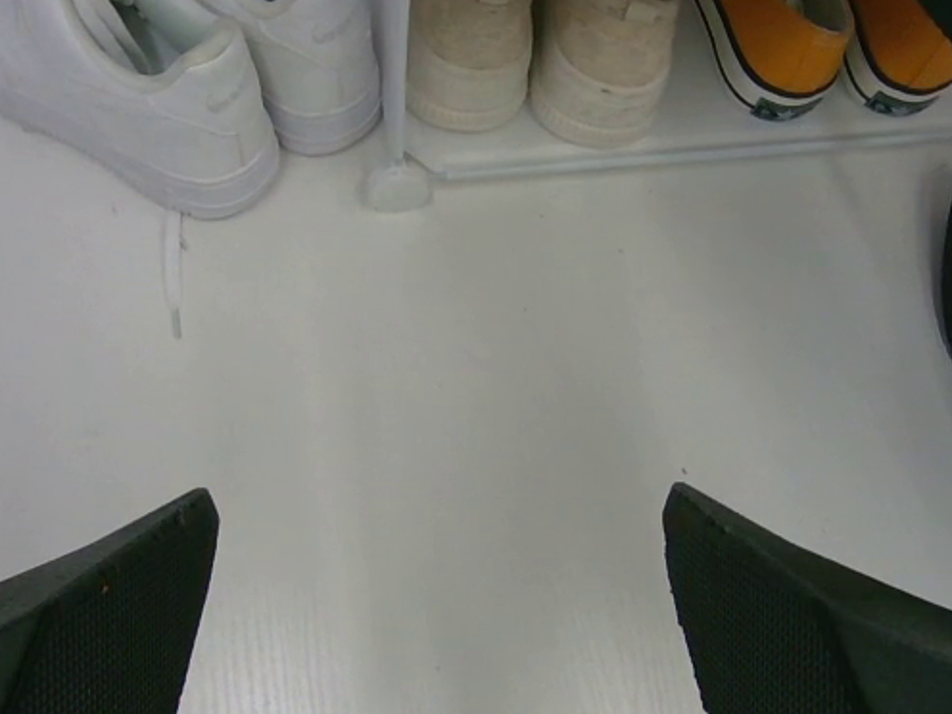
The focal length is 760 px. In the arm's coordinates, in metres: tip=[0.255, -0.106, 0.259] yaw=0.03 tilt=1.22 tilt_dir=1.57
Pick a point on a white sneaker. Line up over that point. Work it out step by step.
White sneaker: pixel (306, 22)
Going straight down, the gripper lands at: (402, 608)
Offset right in the image ~ -0.054 m
Offset up in the image ~ 0.271 m
Image right, in the arm's axes = (cos(yaw), sin(yaw)) = (cos(0.03), sin(0.03)) = (1.000, 0.030)
Image up, in the arm's axes = (-sin(yaw), cos(yaw)) = (-0.030, 1.000)
Move = offset right * image right + offset up * image up = -0.054 * (1.000, 0.030) + 0.271 * (-0.030, 1.000) = (-0.062, 0.269) m
Target = tip + move = (0.255, -0.106) + (-0.062, 0.269) = (0.193, 0.163) m
Length of the move = sqrt((-0.062)**2 + 0.269**2) = 0.276 m
Lined up before the move (within 0.02 m)? 0.276 >= 0.02, so no
